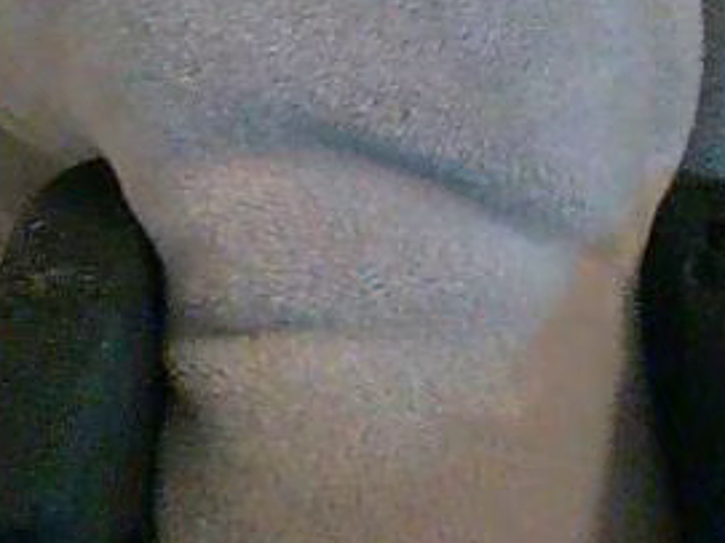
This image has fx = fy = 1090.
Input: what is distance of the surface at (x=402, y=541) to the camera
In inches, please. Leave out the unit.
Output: 2.8
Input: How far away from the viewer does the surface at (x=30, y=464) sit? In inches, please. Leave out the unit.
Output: 2.4
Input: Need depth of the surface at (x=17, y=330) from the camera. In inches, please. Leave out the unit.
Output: 2.7
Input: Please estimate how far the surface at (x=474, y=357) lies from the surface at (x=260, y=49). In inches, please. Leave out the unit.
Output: 1.0
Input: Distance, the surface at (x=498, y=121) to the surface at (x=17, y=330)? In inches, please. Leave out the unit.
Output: 1.4
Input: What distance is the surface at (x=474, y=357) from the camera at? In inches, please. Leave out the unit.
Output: 3.0
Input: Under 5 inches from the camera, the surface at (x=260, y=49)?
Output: Yes
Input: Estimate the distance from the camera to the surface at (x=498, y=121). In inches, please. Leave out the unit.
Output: 2.9
